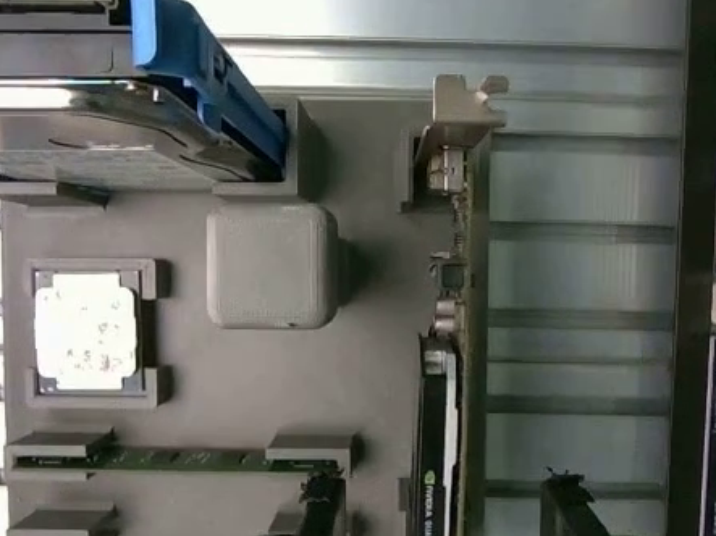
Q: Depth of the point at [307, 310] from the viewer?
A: 0.146 m
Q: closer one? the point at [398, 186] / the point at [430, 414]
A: the point at [430, 414]
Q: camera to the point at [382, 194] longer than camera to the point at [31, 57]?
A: yes
